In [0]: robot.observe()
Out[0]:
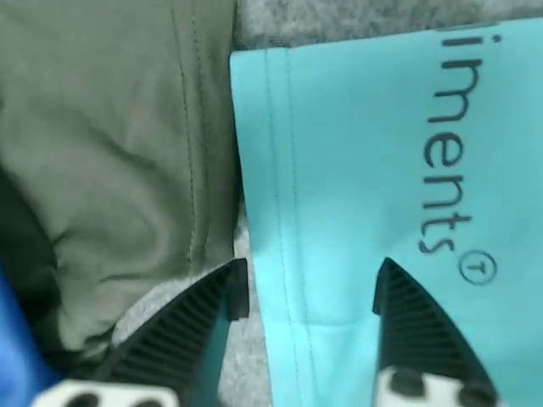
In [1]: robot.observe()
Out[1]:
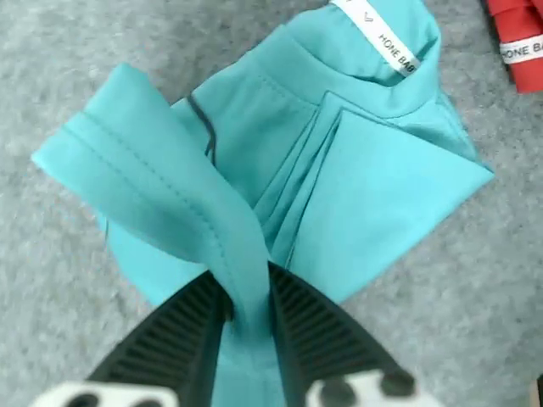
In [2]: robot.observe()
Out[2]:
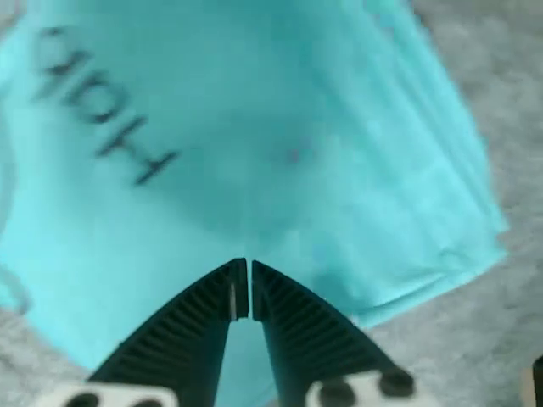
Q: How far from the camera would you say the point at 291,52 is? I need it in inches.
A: 4.4 in.
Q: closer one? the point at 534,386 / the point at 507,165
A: The point at 507,165.
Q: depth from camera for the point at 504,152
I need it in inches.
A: 4.4 in.
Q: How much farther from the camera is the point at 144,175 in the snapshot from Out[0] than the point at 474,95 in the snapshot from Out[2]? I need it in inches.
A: 1.2 in.
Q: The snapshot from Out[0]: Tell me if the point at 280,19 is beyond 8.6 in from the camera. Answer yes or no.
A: No.
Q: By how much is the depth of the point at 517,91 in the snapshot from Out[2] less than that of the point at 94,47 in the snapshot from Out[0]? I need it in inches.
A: 0.8 in.
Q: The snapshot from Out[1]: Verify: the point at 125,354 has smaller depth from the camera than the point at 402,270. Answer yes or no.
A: Yes.
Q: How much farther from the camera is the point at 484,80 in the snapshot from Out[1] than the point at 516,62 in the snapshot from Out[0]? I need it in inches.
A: 2.5 in.
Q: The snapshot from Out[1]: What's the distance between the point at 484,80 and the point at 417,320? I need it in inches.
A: 4.9 in.
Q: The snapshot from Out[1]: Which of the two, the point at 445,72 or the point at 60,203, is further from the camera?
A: The point at 60,203.
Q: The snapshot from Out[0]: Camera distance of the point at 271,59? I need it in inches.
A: 4.6 in.
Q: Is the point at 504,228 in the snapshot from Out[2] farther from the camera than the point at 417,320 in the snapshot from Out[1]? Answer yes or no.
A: No.
